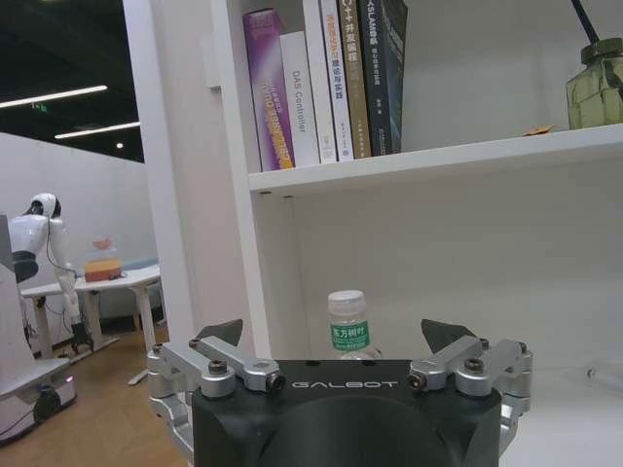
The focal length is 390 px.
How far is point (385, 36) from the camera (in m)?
0.480
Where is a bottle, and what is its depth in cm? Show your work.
Location: (351, 340)
Endpoints: (331, 332), (367, 322)
Apparent size = √((367 - 331)² + (332 - 322)²) = 37 px
True size ≈ 4.1 cm
Depth = focal length × true size / apparent size = 390 × 4.1 / 37 = 43.2 cm
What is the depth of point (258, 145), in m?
0.476
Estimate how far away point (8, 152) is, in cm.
340.2
